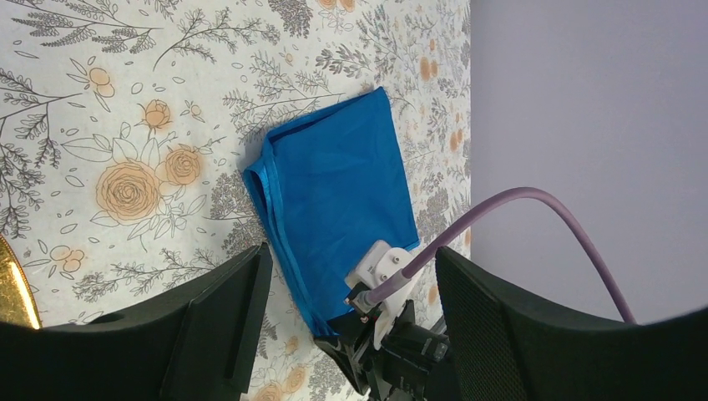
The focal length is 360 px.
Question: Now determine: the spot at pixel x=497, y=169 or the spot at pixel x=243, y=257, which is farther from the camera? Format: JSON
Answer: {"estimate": "spot at pixel x=497, y=169"}

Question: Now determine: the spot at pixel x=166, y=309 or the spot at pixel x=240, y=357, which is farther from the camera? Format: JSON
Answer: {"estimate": "spot at pixel x=240, y=357"}

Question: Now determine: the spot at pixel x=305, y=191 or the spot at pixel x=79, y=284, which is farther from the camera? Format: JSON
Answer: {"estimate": "spot at pixel x=305, y=191"}

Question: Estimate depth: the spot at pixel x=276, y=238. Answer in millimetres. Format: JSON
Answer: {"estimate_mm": 329}

